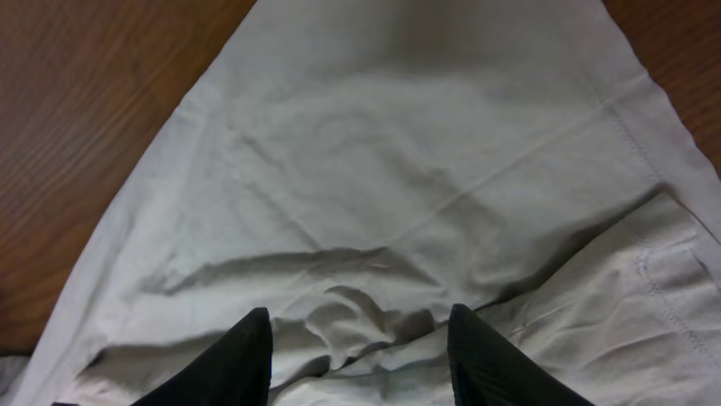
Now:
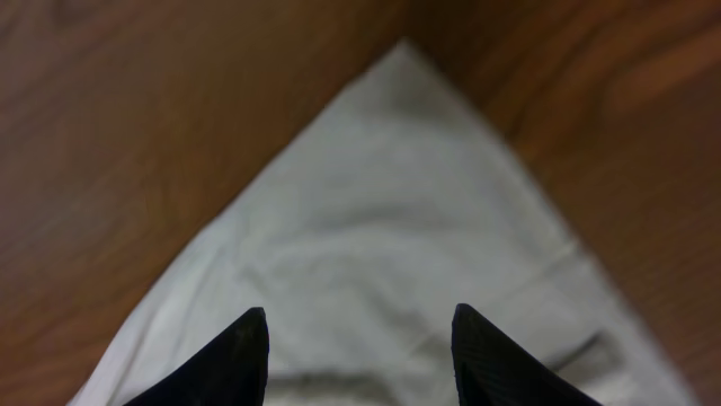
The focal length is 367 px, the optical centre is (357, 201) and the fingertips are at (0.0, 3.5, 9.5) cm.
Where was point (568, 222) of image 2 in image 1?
[633, 51]
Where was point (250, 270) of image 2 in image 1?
[245, 136]
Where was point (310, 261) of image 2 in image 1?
[311, 119]
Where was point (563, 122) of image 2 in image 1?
out of view
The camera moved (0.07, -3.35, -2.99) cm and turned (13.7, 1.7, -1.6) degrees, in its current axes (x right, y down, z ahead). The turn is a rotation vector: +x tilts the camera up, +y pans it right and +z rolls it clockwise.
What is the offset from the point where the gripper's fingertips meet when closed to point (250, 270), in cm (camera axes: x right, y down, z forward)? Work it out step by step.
In image 1: (245, 136)
Lens distortion: small
Corrected for the turn = (245, 136) rotated by (-13.7, -1.7, 1.6) degrees = (235, 221)
Parallax in y = 221 − 270 = -49 px
Pixels from centre = 221 − 201 = 20 px
Depth = (focal length × move down − pixels from centre × move ahead) ÷ parallax = (367 × (-3.35) − 20 × (-2.99)) ÷ (-49) = (-1229.45 − (-59.8)) ÷ (-49) = -1169.65 ÷ (-49) = 23.9 cm
Right of the camera = (x − centre x) × depth ÷ focal length = (250 − 357) × 23.9 ÷ 367 = -7.0 cm
Down from the camera = (y − centre y) × depth ÷ focal length = (270 − 201) × 23.9 ÷ 367 = 4.5 cm
Offset = (right, down, depth) − fingertips = (-7.0, 4.5, 23.9) − (0.0, 3.5, 9.5) = (-7.0, 1.0, 14.4) cm
Between the fingers? no
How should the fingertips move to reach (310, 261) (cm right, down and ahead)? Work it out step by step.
In image 1: (311, 119)
Lens distortion: small
Corrected for the turn = (311, 119) rotated by (-13.7, -1.7, 1.6) degrees = (302, 207)
Parallax in y = 207 − 261 = -54 px
Pixels from centre = 207 − 201 = 6 px
Depth = (focal length × move down − pixels from centre × move ahead) ÷ parallax = (367 × (-3.35) − 6 × (-2.99)) ÷ (-54) = (-1229.45 − (-17.94)) ÷ (-54) = -1211.51 ÷ (-54) = 22.4 cm
Right of the camera = (x − centre x) × depth ÷ focal length = (310 − 357) × 22.4 ÷ 367 = -2.9 cm
Down from the camera = (y − centre y) × depth ÷ focal length = (261 − 201) × 22.4 ÷ 367 = 3.7 cm
Offset = (right, down, depth) − fingertips = (-2.9, 3.7, 22.4) − (0.0, 3.5, 9.5) = (-2.9, 0.2, 12.9) cm
Between the fingers? no
